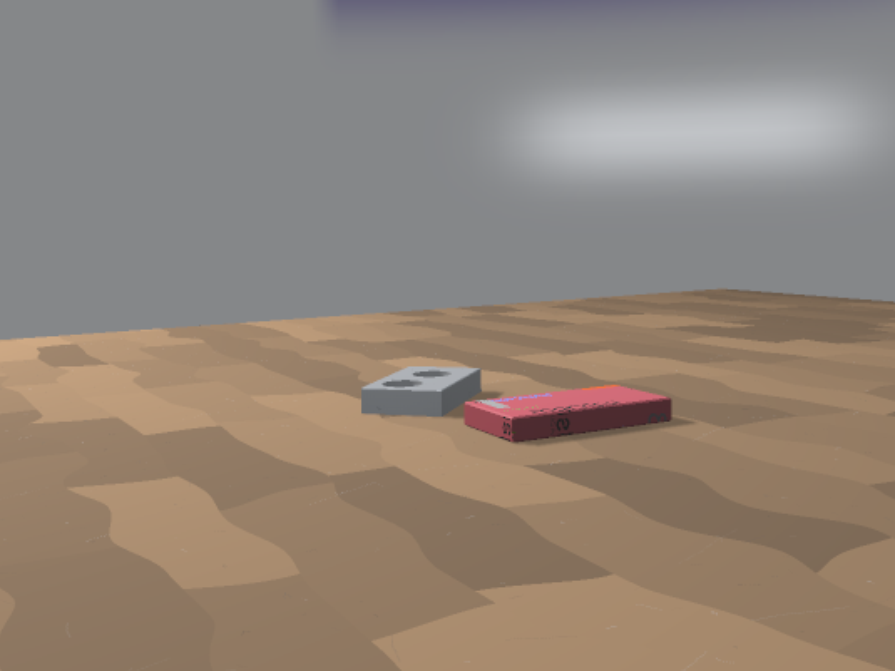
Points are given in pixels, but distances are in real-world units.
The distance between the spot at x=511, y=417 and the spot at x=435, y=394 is 7 cm.
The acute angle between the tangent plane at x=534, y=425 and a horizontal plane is 89°.
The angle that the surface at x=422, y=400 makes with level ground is 90°.
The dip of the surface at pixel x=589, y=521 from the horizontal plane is 0°.
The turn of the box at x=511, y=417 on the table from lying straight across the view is 27°.
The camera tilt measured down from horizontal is 7°.
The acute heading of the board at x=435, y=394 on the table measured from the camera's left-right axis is 73°.
